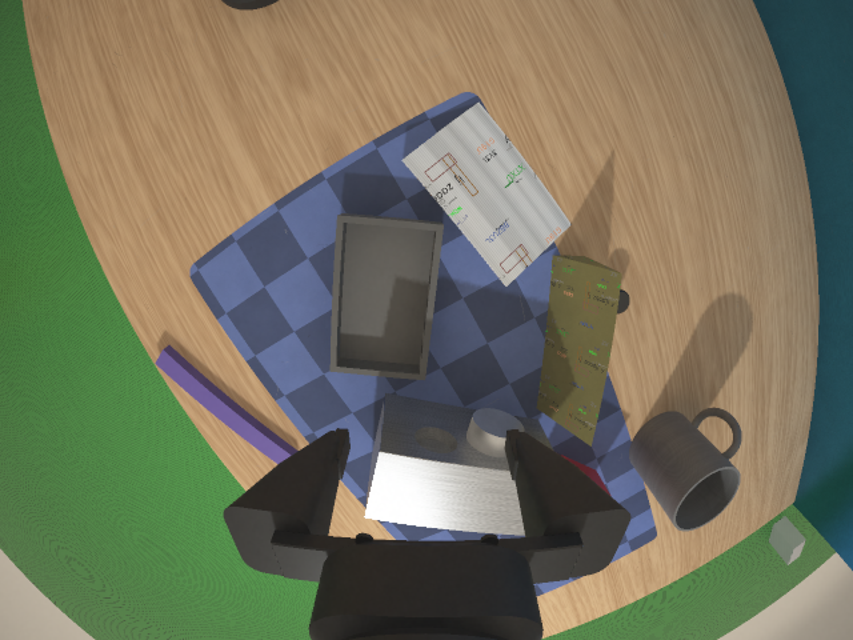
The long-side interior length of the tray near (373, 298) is 0.121 metres.
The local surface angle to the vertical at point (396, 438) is 0 degrees.
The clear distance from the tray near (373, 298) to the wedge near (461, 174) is 0.008 metres.
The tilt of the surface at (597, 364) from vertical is 24 degrees.
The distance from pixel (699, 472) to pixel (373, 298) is 0.345 metres.
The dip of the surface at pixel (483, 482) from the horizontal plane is 0 degrees.
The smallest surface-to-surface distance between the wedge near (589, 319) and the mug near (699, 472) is 0.107 metres.
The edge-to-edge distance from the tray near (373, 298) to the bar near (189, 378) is 0.111 metres.
